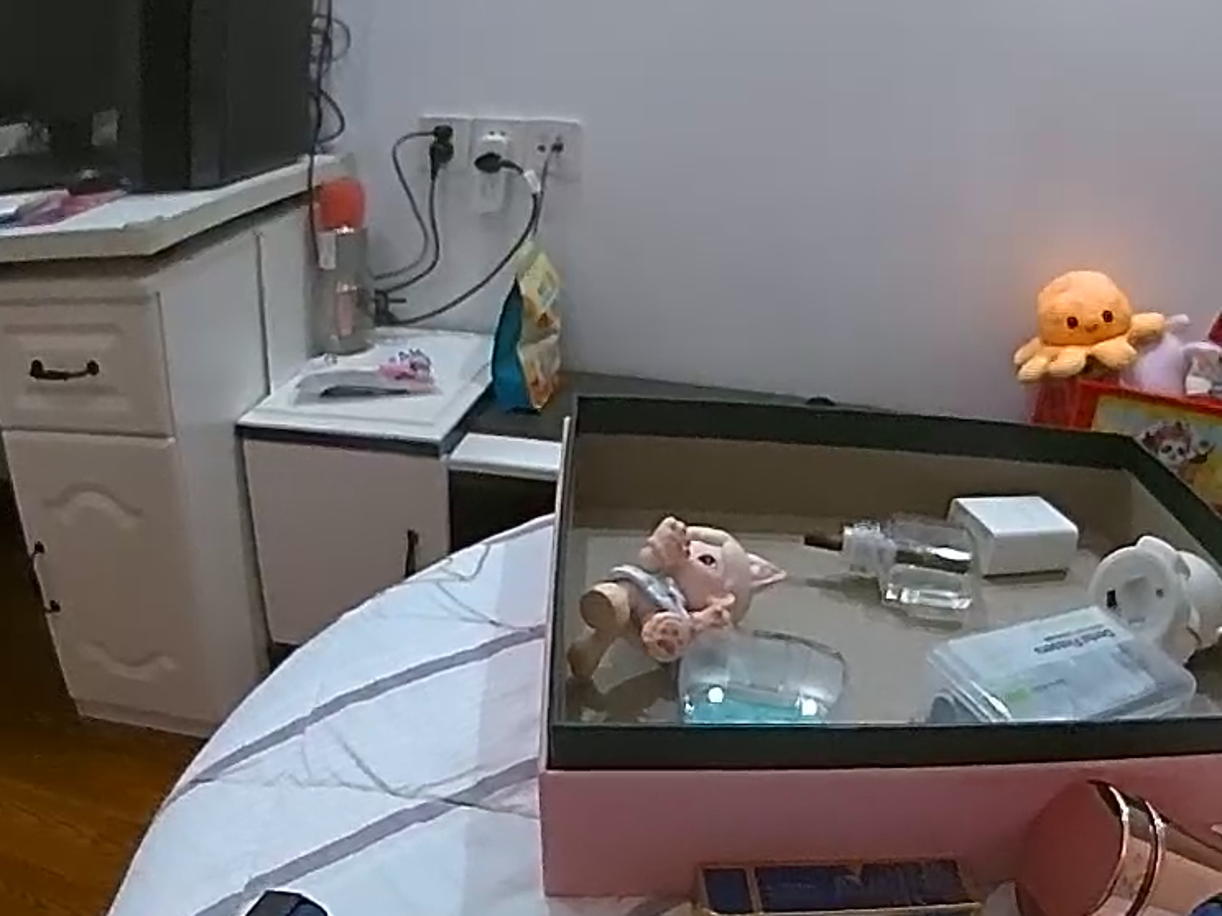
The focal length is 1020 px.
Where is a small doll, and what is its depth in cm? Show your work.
Pixel: (688, 582)
Edges: (622, 566), (693, 641)
Apparent size = √((693 - 622)² + (641 - 566)²) = 103 px
Actual size ≈ 3.6 cm
Depth = focal length · actual size / apparent size = 1020 · 3.6 / 103 = 35.7 cm
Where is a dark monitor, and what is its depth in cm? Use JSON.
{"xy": [20, 4], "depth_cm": 106.4}
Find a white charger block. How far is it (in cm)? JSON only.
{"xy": [1025, 538], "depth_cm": 44.7}
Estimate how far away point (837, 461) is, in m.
0.47
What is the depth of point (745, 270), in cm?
145.2
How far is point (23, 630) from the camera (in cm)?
143.2
